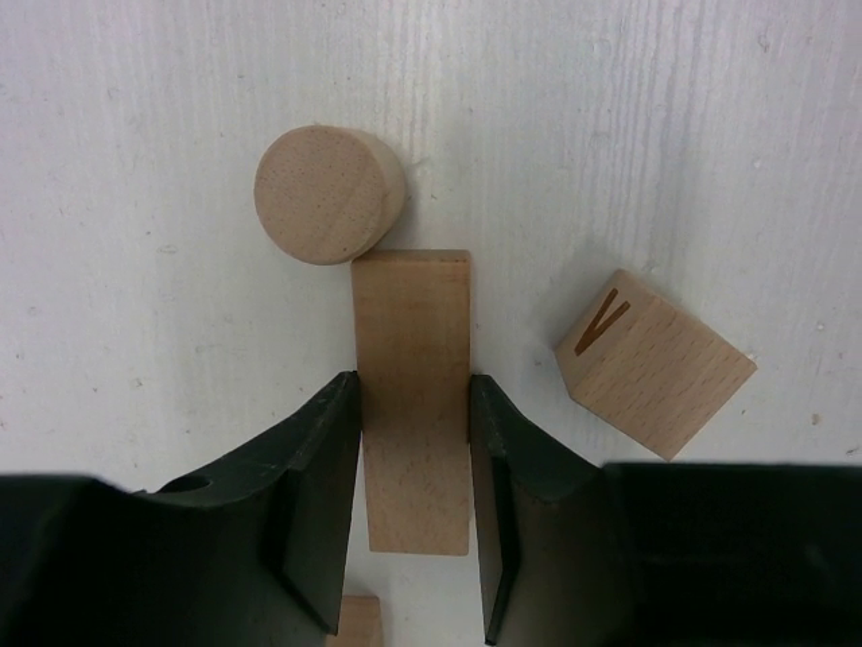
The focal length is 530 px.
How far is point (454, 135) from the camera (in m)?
0.142
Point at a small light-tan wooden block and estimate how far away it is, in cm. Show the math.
Location: (653, 371)
Opposite edges: (582, 318), (711, 415)
Apparent size = sqrt((711 - 582)^2 + (415 - 318)^2) = 161 px
Actual size ≈ 4.0 cm
Depth = focal length * actual size / apparent size = 530 * 4.0 / 161 = 13.2 cm
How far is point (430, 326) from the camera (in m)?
0.139
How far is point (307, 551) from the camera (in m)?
0.087
